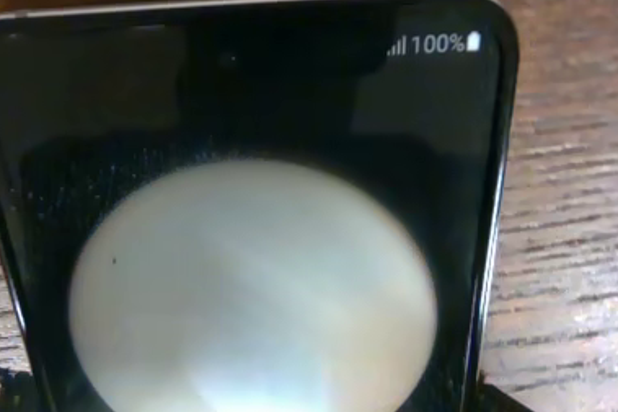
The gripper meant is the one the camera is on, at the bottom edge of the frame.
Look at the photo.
> Distance between end-effector fingertips and the phone (mm)? No need to be exact. Tell me briefly.
The phone is 36 mm away.
